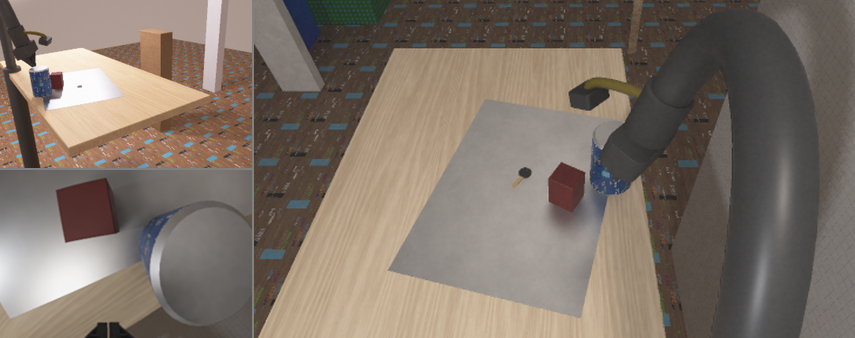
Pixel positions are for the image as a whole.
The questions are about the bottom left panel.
Next target the block: what gripper-frame move gets the fingertips there? 15 millimeters left, then 67 millimeters up, then 53 millimeters forward
